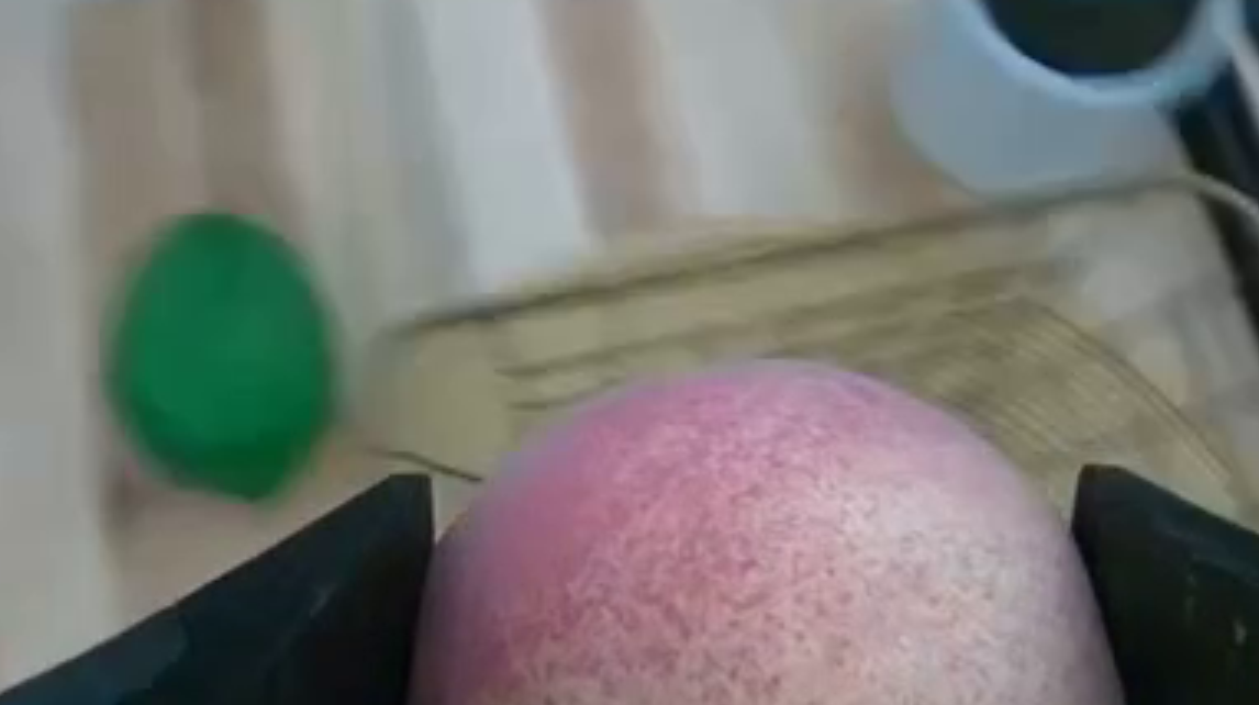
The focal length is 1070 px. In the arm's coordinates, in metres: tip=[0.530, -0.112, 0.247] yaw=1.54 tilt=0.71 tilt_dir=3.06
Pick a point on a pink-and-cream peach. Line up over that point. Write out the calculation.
Pink-and-cream peach: at (776, 630)
Spot straight below the gripper: (734, 519)
Gap right in the image ≈ -0.001 m
Gap up in the image ≈ -0.013 m
Image right, in the arm's axes = (cos(yaw), sin(yaw)) = (cos(1.54), sin(1.54)) = (0.031, 1.000)
Image up, in the arm's axes = (-sin(yaw), cos(yaw)) = (-1.000, 0.031)
Move = gap right * image right + gap up * image up = -0.001 * (0.031, 1.000) + (-0.013) * (-1.000, 0.031) = (0.013, -0.001) m
Goal = tip + move = (0.530, -0.112) + (0.013, -0.001) = (0.543, -0.113) m
Length of the move = sqrt(0.013^2 + (-0.001)^2) = 0.013 m
Already lined up (within 0.02 m)? 0.013 < 0.02, so yes
